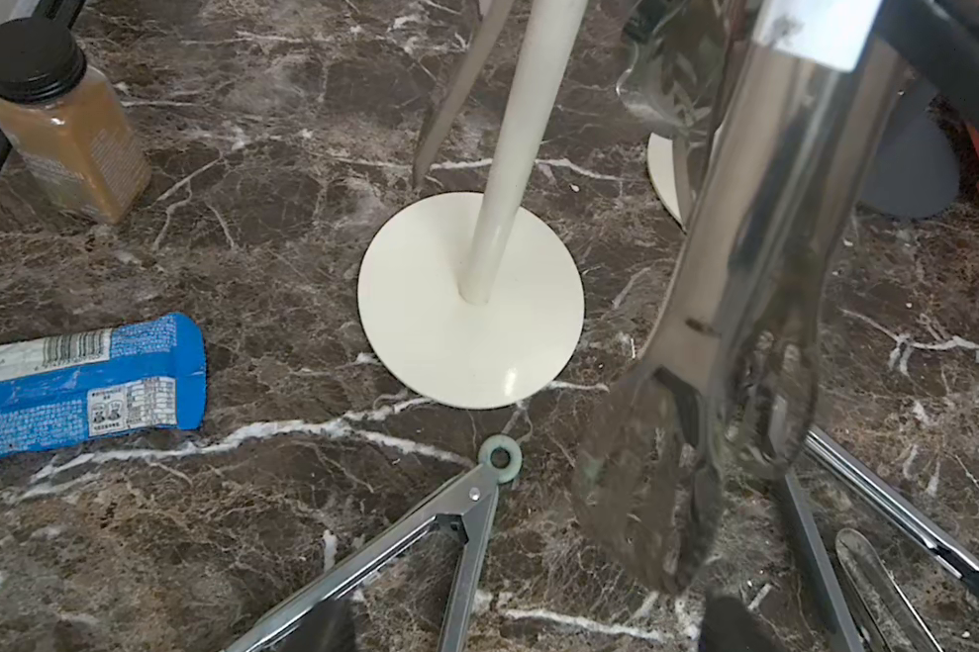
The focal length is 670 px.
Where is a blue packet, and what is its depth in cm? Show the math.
Pixel: (40, 395)
Endpoints: (37, 339), (57, 447)
Size in pixels = sqrt((57 - 37)**2 + (447 - 339)**2) = 110 px
Actual size ~ 5.4 cm
Depth = focal length * actual size / size in pixels = 670 * 5.4 / 110 = 32.9 cm
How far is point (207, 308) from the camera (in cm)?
38.0
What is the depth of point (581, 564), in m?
0.35
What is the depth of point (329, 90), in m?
0.48
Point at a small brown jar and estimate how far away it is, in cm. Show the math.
Pixel: (52, 98)
Endpoints: (17, 151), (109, 86)
Size in pixels = sqrt((109 - 17)**2 + (151 - 86)**2) = 113 px
Actual size ~ 5.5 cm
Depth = focal length * actual size / size in pixels = 670 * 5.5 / 113 = 32.6 cm
